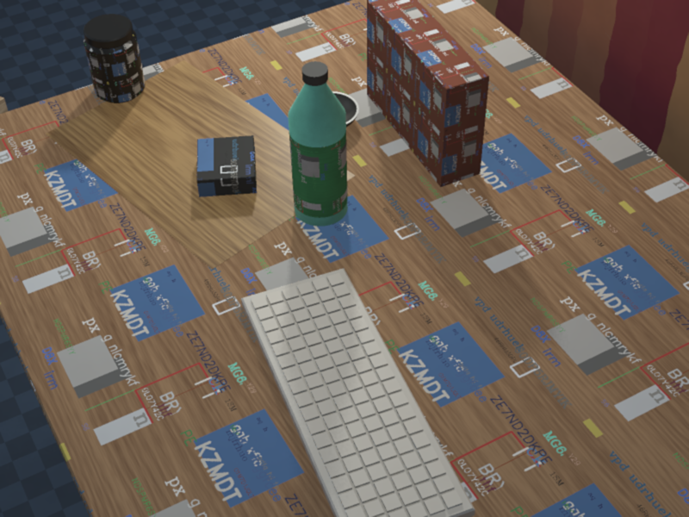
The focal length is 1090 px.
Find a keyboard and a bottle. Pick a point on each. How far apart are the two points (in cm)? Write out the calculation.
Keyboard: at (352, 403), depth ≈ 117.5 cm
Bottle: at (318, 150), depth ≈ 129.7 cm
Difference across the image ≈ 28.7 cm
Depth difference = 129.7 - 117.5 = 12.2 cm
Straight-line distance = sqrt(difference across the image^2 + depth difference^2) = sqrt(28.7^2 + 12.2^2) = 31.2 cm
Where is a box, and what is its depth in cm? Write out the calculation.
Location: (226, 166)
Opposite edges: (197, 168), (255, 164)
Apparent size = sqrt((255 - 197)^2 + (168 - 164)^2) = 58 px
True size ≈ 7.5 cm
Depth = focal length * true size / apparent size = 1090 * 7.5 / 58 = 140.9 cm
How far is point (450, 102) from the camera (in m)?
1.34
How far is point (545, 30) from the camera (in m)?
1.71
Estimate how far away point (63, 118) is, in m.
1.55
